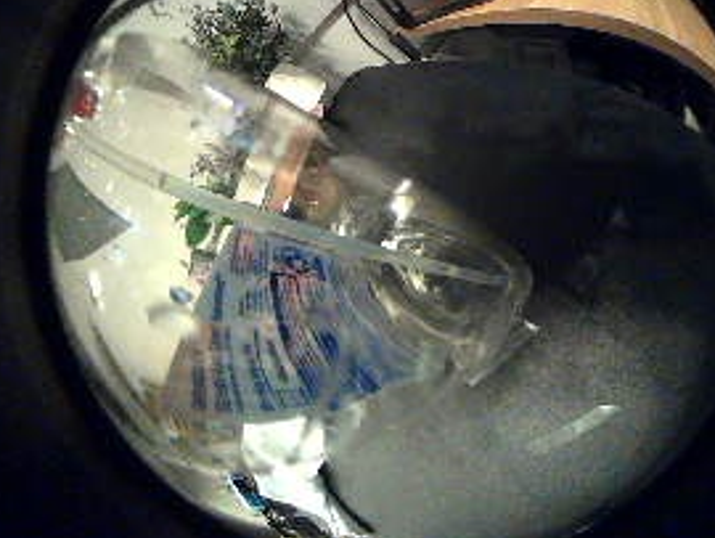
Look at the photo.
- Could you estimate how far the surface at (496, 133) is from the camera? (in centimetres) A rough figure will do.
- 9 cm
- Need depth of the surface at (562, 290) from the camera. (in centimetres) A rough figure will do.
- 6 cm
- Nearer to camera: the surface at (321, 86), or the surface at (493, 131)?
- the surface at (493, 131)
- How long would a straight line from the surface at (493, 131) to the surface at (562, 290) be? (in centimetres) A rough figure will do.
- 11 cm
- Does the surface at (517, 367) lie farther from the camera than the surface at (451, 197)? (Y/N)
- N
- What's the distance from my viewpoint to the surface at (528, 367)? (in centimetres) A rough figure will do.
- 8 cm
